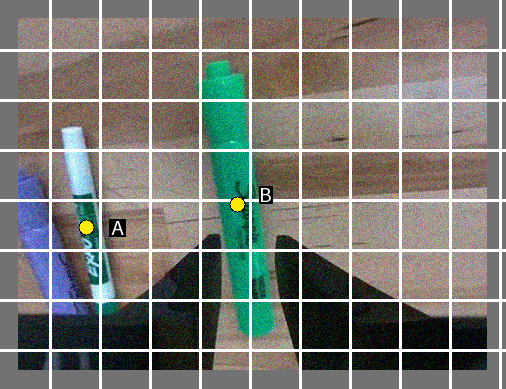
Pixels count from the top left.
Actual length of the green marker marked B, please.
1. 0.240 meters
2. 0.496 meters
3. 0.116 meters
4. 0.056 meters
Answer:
3. 0.116 meters
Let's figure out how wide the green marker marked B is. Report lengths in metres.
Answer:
0.016 meters
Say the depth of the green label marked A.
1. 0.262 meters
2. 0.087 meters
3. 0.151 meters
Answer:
3. 0.151 meters
